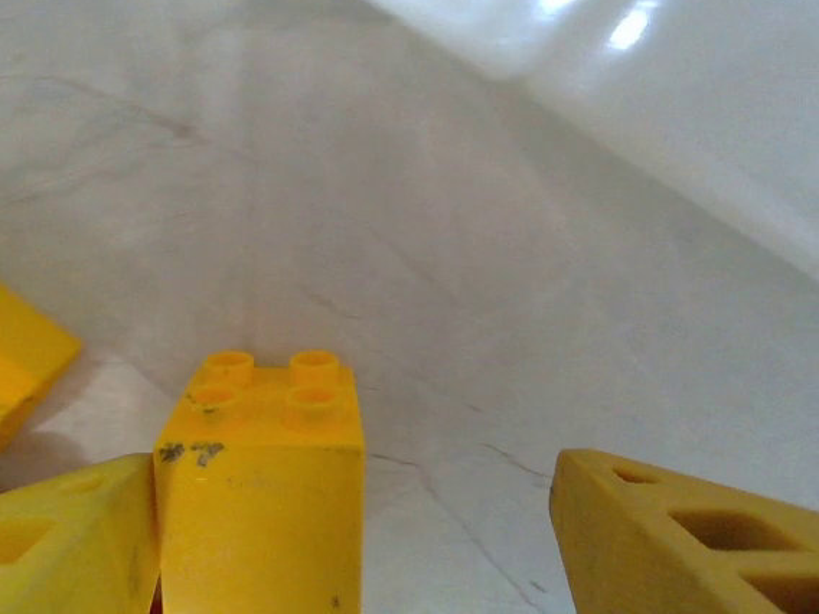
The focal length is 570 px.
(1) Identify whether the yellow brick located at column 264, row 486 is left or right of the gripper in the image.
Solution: My answer: left.
